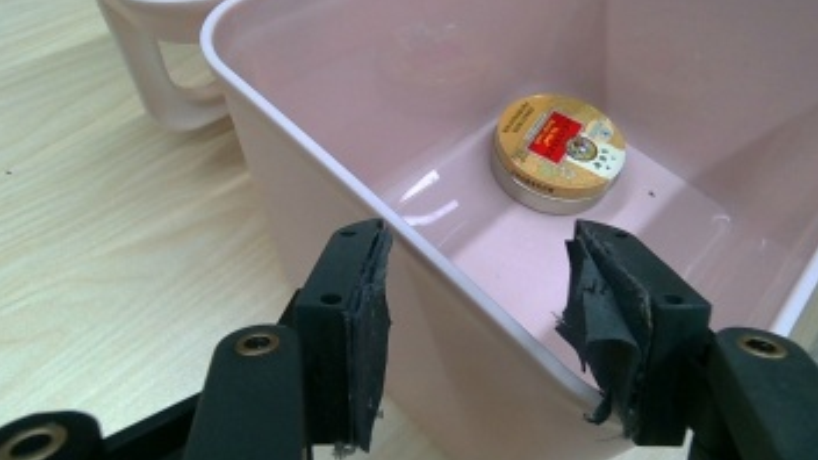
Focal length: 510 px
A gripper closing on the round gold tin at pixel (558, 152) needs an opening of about 69 millimetres.
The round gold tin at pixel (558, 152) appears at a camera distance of 263 millimetres.
